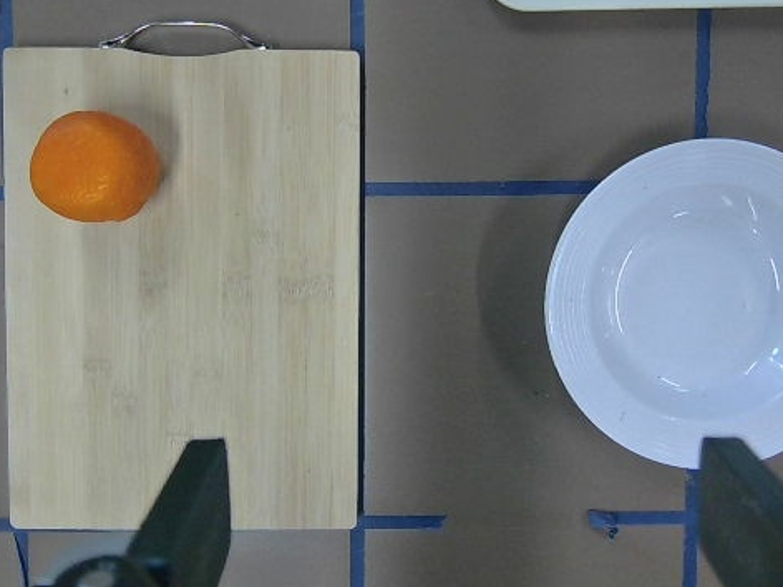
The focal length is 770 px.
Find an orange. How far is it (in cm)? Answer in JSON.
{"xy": [95, 161], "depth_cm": 45.9}
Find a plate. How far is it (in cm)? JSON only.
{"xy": [714, 297], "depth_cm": 53.9}
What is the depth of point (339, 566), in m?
0.55
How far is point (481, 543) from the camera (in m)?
0.55
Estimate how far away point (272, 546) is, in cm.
55.0
